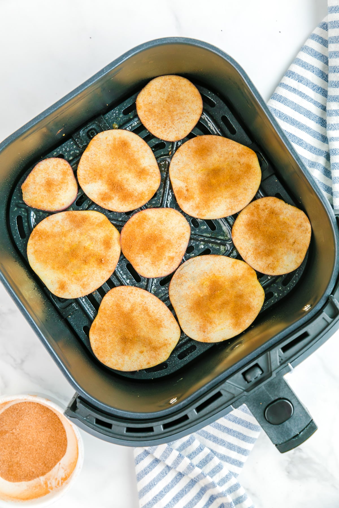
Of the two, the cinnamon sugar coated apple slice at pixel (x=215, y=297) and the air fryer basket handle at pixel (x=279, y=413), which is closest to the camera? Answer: air fryer basket handle
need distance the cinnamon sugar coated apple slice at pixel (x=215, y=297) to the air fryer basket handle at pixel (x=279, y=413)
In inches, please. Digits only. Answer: 4.3
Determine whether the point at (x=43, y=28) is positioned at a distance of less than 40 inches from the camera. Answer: yes
